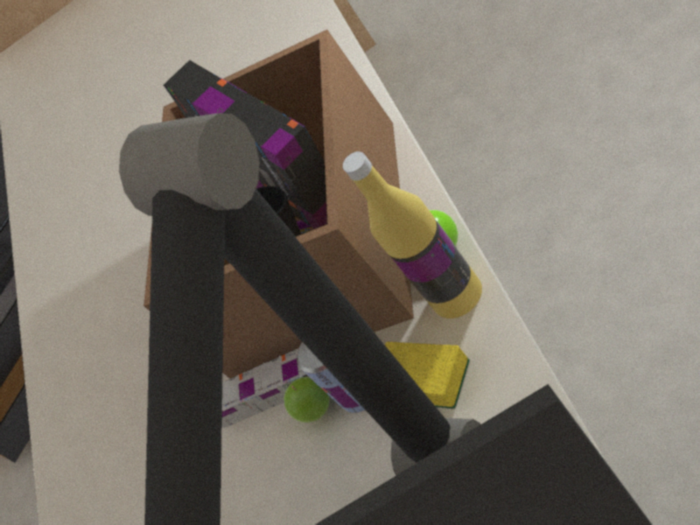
(1) Given the spot at pixel x=228, y=63 and the box at pixel x=271, y=135, return the one closer to the camera.
Solution: the box at pixel x=271, y=135
(2) For my depth test, please say which of the spot at pixel x=47, y=111 and the spot at pixel x=365, y=266 is the farther object.
Solution: the spot at pixel x=47, y=111
(3) Which lies at a shorter distance from the camera: the bottle at pixel x=416, y=242 or the spot at pixel x=503, y=105?
Solution: the bottle at pixel x=416, y=242
(4) What's the distance to the spot at pixel x=338, y=440 from the camera position? Measure in cm. Roughly is fine. Say it as you would aloud.
Solution: one hundred forty-one centimetres
(5) From where this photo was taken, how far away is the spot at pixel x=278, y=91? Measure in cm. Roughly is fine. Say it as you would aloud.
Solution: one hundred sixty-four centimetres
